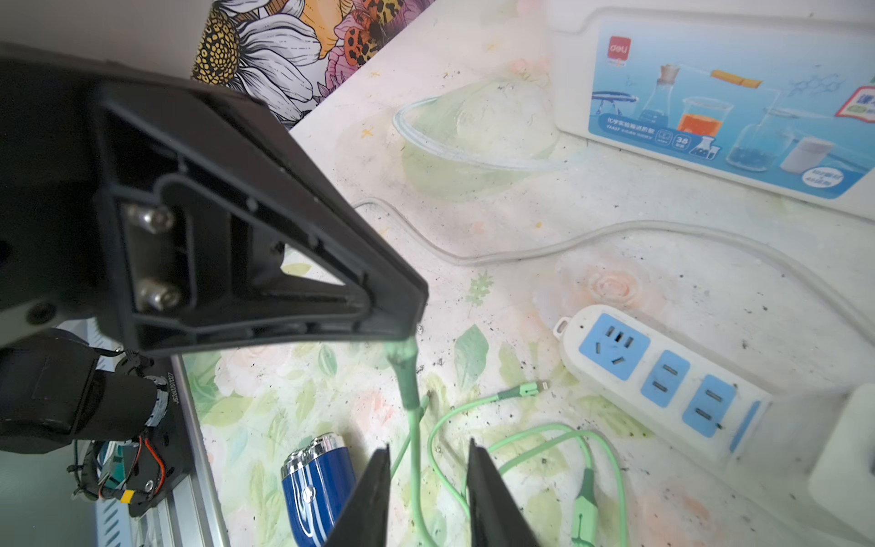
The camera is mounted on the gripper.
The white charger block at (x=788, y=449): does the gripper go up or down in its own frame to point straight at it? Down.
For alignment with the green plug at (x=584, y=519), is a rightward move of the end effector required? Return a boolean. True
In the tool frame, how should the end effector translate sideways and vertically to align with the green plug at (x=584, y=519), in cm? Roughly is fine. Right: 10 cm, then down: 13 cm.
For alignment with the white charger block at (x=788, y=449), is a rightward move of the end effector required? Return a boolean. True
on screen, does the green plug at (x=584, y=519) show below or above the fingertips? Below.
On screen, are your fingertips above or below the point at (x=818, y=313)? Below.
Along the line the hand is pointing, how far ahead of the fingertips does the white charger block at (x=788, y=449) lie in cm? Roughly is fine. 5 cm.
